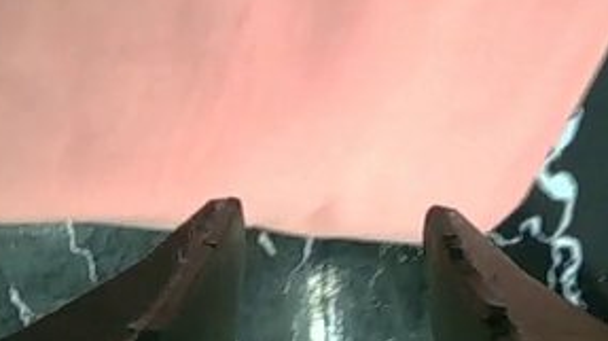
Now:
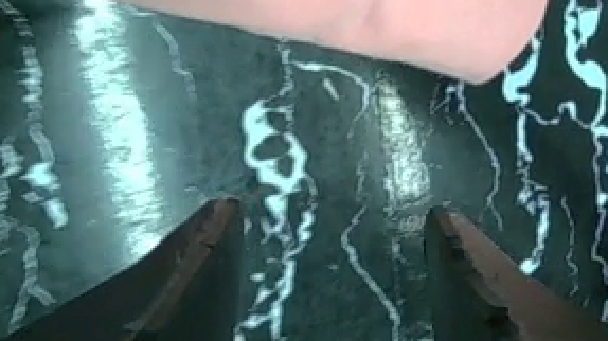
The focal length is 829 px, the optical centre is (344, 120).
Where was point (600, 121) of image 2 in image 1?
[563, 232]
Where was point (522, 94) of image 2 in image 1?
hidden
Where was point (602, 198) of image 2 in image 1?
hidden
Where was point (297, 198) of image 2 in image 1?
out of view
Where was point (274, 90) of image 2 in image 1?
hidden
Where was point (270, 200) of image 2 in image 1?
out of view
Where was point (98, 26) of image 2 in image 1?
out of view
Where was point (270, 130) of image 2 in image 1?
hidden
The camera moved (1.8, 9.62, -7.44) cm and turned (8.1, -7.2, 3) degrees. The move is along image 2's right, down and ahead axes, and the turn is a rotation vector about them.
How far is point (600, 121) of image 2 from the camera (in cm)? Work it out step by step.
Same point in image 1: (563, 232)
Lens distortion: small
With the camera's turn undone = (563, 232) rotated by (-8.1, 7.2, -3) degrees = (697, 347)
Parallax in y = 347 − 121 = 226 px
Pixels from centre = 347 − 120 = 227 px
Depth = (focal length × move down − pixels from centre × move ahead) / parallax = (829 × 9.62 − 227 × (-7.44)) / 226 = (7974.98 − (-1688.88)) / 226 = 9663.86 / 226 = 42.8 cm
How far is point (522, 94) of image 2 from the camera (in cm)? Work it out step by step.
Same point in image 1: hidden, so can't triangulate
Estimated depth ≈ 40.0 cm
